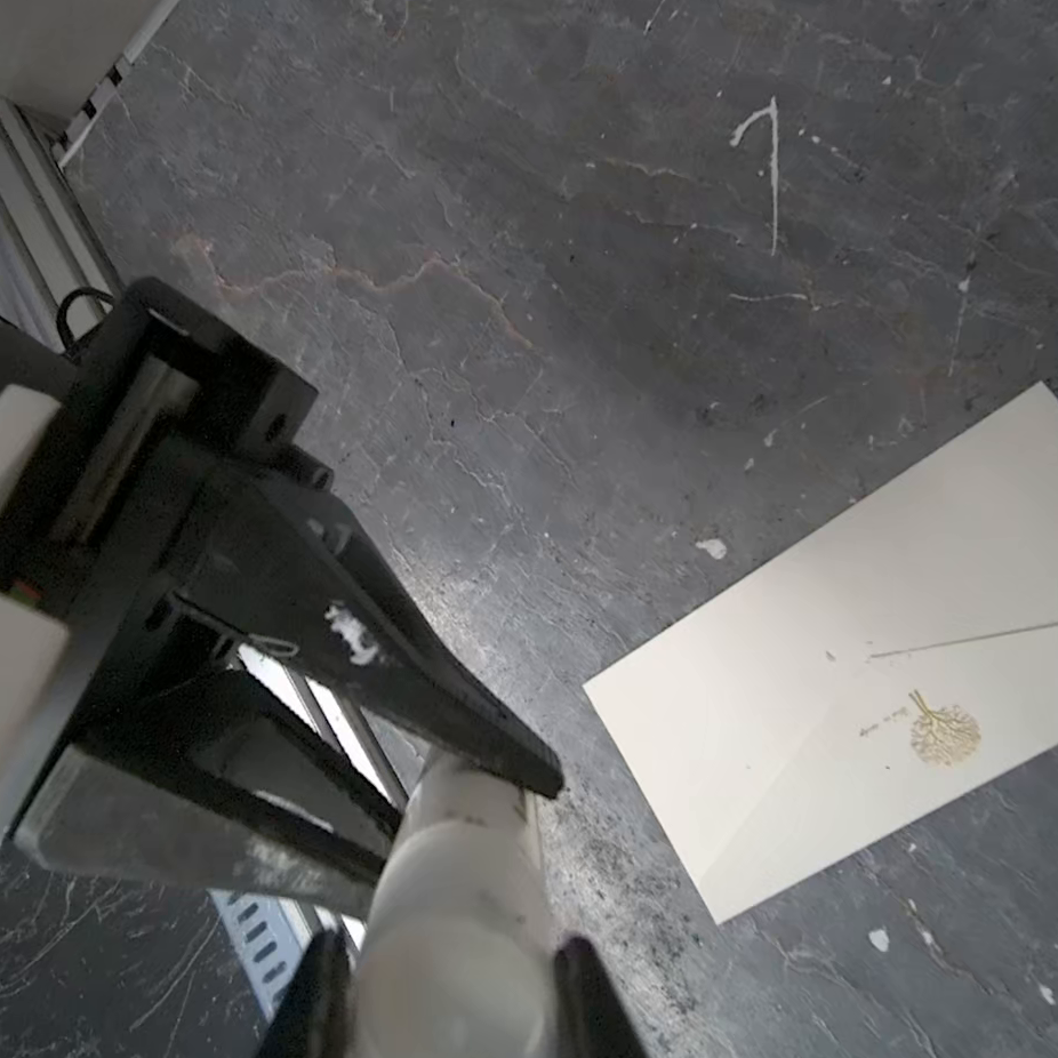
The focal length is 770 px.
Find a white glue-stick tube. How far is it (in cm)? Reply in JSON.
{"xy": [449, 1052], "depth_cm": 8.3}
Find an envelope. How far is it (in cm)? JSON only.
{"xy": [998, 600], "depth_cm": 30.0}
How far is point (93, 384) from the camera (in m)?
0.122
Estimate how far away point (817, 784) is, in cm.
31.8
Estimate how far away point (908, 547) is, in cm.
31.5
